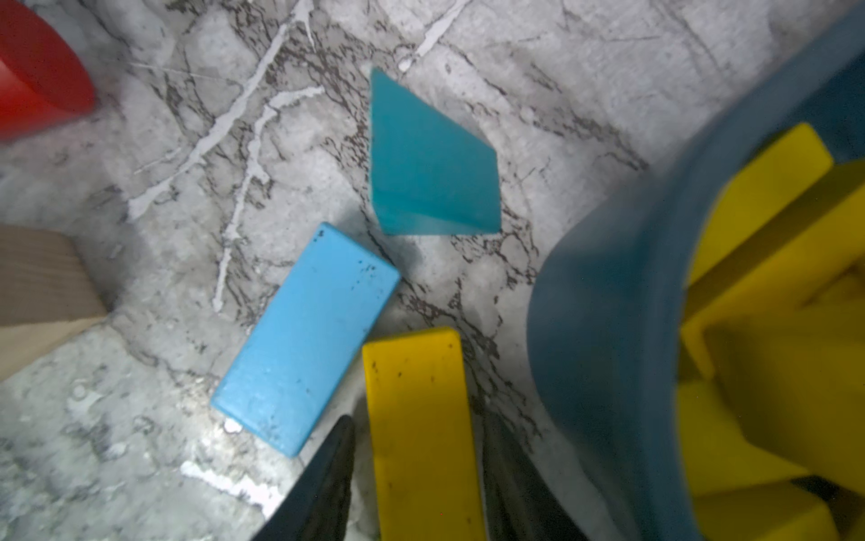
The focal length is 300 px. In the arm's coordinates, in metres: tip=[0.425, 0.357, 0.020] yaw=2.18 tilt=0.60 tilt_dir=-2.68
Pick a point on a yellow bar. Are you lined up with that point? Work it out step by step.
Yellow bar: at (412, 370)
Going straight down, the gripper lands at: (423, 435)
Error right in the picture ≈ -0.004 m
Error up in the picture ≈ 0.021 m
Picture right, in the arm's axes = (cos(yaw), sin(yaw)) = (cos(2.18), sin(2.18)) = (-0.572, 0.820)
Picture up, in the arm's axes = (-sin(yaw), cos(yaw)) = (-0.820, -0.572)
Move = error right × picture right + error up × picture up = -0.004 × (-0.572, 0.820) + 0.021 × (-0.820, -0.572) = (-0.015, -0.015) m
Goal = tip + move = (0.425, 0.357) + (-0.015, -0.015) = (0.410, 0.342) m
Distance to move = √((-0.015)² + (-0.015)²) = 0.021 m
Lined up (within 0.02 m)? 0.021 ≥ 0.02, so no
